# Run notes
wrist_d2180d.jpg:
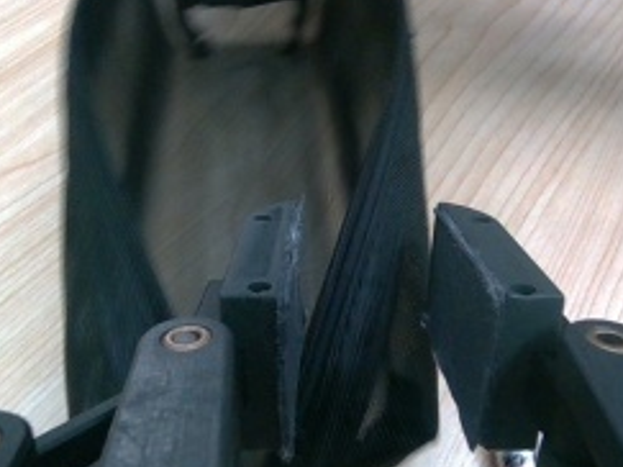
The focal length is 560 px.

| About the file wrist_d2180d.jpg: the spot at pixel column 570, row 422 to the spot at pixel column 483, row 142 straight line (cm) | 16.6 |
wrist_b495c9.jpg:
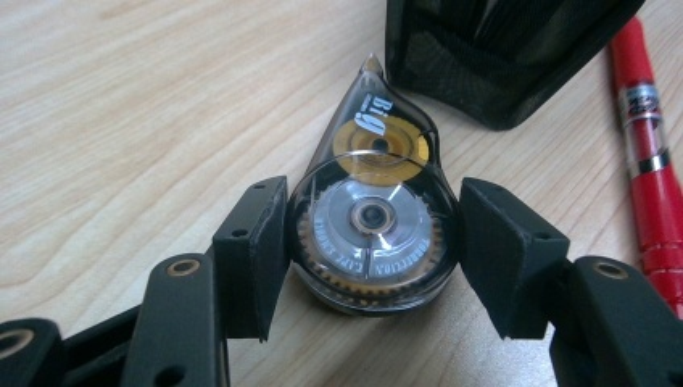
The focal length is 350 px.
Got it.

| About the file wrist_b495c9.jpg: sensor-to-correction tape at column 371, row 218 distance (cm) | 8.8 |
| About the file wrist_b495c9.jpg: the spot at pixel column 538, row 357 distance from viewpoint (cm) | 9.9 |
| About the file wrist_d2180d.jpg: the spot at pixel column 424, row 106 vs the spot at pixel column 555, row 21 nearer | spot at pixel column 424, row 106 |
